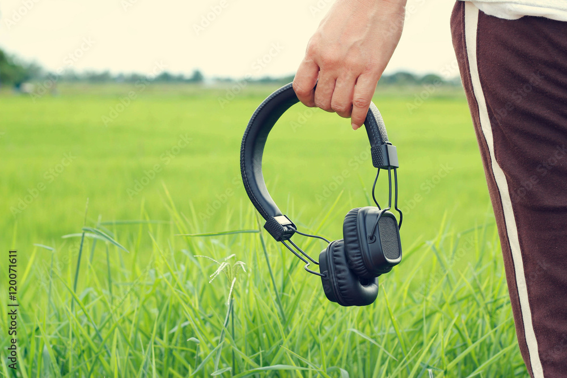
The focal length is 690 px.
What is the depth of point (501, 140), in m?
0.601
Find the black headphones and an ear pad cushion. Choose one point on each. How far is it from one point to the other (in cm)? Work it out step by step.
Black headphones: at (358, 226), depth ~ 61.1 cm
Ear pad cushion: at (354, 245), depth ~ 61.3 cm
Gap across the image ~ 1.7 cm
Depth gap = 61.3 - 61.1 = 0.2 cm
Distance = sqrt(gap across the image**2 + depth gap**2) = sqrt(1.7**2 + 0.2**2) = 1.7 cm
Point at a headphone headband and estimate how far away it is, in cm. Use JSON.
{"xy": [258, 144], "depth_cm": 68.3}
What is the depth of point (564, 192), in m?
0.592
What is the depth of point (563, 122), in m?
0.576
